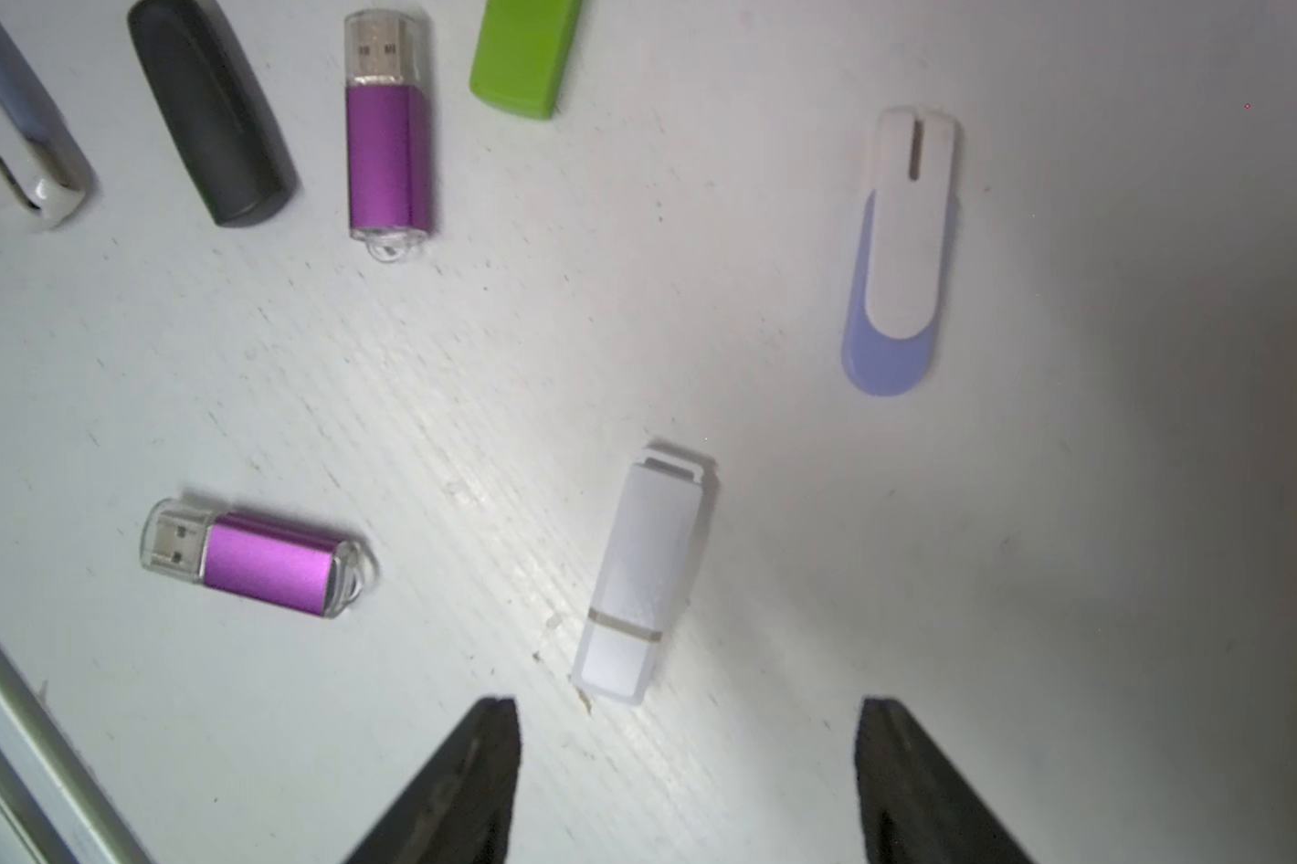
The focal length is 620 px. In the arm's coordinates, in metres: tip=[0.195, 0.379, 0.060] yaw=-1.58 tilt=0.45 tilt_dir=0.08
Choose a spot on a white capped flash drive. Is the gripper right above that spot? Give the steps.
White capped flash drive: pixel (645, 573)
Spot straight below the gripper: (685, 607)
Offset right in the image ≈ -0.009 m
Offset up in the image ≈ 0.008 m
Image right, in the arm's axes = (cos(yaw), sin(yaw)) = (cos(-1.58), sin(-1.58)) = (-0.009, -1.000)
Image up, in the arm's axes = (-sin(yaw), cos(yaw)) = (1.000, -0.009)
Move = offset right × image right + offset up × image up = -0.009 × (-0.009, -1.000) + 0.008 × (1.000, -0.009) = (0.008, 0.009) m
New position = tip + move = (0.195, 0.379) + (0.008, 0.009) = (0.203, 0.388) m
Distance to move = √(0.008² + 0.009²) = 0.012 m
Lined up (within 0.02 m)? 0.012 < 0.02, so yes
